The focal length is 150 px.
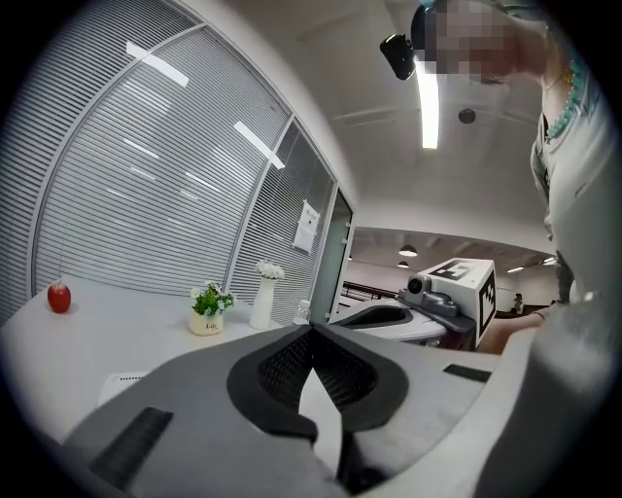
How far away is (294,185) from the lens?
135.8cm

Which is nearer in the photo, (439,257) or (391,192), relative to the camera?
(391,192)

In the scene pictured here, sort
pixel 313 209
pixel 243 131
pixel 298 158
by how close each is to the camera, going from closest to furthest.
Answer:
pixel 243 131 → pixel 298 158 → pixel 313 209

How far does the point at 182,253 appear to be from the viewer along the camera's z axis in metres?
0.643

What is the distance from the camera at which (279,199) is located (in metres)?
1.214

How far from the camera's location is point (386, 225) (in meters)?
2.625

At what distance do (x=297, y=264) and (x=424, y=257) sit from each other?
177.28 inches

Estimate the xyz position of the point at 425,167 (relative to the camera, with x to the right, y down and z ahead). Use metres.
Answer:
(2.331, -1.718, 2.387)

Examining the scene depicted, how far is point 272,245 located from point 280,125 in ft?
3.576

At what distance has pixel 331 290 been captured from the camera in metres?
2.579

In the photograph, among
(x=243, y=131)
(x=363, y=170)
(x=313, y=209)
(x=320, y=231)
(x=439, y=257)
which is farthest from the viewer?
(x=439, y=257)

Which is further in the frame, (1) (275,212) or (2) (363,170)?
(2) (363,170)

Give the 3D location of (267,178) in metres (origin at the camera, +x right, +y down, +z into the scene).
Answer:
(-0.367, -0.571, 1.076)

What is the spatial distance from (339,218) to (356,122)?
167.4cm

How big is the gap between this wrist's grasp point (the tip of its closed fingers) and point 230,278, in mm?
966

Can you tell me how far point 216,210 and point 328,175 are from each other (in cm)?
160.3

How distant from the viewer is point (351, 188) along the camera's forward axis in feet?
8.517

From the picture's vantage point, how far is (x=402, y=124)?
1780mm

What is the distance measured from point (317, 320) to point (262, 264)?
207.7cm

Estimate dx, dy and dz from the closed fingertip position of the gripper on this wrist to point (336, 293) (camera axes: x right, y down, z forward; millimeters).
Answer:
(408, 733, 2452)

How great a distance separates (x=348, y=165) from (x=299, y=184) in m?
1.478

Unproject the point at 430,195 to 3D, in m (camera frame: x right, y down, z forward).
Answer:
(2.251, -1.043, 2.303)

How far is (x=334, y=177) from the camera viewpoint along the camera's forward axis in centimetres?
199.2

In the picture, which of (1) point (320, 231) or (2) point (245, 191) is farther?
(1) point (320, 231)

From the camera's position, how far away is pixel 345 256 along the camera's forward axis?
2796 millimetres

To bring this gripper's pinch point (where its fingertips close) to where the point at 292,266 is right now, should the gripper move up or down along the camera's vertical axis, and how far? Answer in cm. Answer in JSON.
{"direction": "down", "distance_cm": 12.1}

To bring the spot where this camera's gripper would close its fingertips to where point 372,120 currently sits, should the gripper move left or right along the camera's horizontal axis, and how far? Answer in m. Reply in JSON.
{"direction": "right", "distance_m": 0.899}
